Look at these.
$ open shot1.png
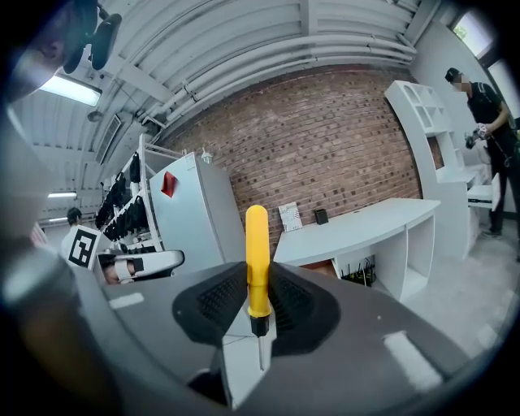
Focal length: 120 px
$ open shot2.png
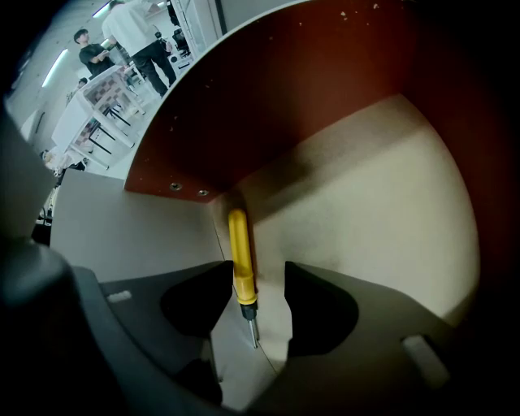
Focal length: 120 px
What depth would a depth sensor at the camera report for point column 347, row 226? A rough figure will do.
9 cm
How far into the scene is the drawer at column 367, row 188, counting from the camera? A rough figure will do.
8 cm
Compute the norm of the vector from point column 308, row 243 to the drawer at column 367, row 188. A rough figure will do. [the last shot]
7 cm
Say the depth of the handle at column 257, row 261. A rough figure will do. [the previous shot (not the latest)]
11 cm
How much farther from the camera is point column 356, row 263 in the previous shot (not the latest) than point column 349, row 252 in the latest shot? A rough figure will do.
91 cm
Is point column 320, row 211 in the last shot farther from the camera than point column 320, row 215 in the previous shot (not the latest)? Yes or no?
No
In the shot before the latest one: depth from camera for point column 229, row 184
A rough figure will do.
124 cm
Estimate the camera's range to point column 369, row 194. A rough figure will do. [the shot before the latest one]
103 cm
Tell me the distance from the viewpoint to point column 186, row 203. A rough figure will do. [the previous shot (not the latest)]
76 cm
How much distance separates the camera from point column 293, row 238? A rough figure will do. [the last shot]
10 cm
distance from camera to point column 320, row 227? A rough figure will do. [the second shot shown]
10 cm
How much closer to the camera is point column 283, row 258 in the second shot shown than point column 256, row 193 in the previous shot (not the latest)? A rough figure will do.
119 cm
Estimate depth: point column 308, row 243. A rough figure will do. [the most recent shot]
10 cm
